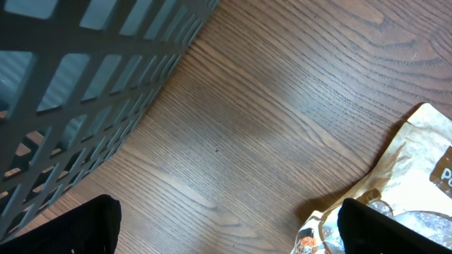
For alignment with the grey basket located at (126, 39), is a left correction of the hand required?
(A) Yes
(B) No
Answer: A
Would the beige snack bag located at (404, 189) remain out ahead of the end effector after it moves 50 mm forward?
(A) Yes
(B) No
Answer: A
The beige snack bag located at (404, 189) left of the gripper?
(A) Yes
(B) No
Answer: B
What forward distance along the gripper's axis separates the fingertips from the grey basket located at (126, 39)?
(A) 88 mm
(B) 29 mm
(C) 42 mm
(D) 61 mm
Answer: C
